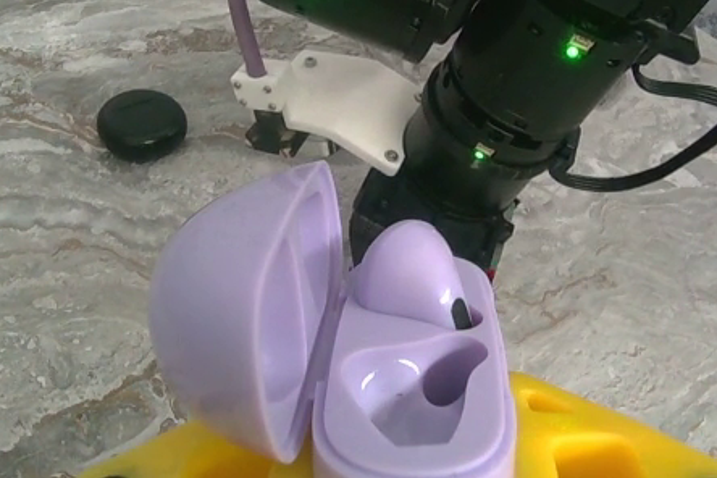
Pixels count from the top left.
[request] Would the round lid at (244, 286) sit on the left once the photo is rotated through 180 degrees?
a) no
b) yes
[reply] a
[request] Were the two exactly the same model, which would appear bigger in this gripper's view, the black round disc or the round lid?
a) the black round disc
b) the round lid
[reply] b
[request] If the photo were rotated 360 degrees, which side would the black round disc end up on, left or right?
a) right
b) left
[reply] b
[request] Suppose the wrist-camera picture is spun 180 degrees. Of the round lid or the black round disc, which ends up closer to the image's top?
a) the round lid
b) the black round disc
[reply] a
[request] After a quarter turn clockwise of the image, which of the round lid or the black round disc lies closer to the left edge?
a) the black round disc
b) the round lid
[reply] b
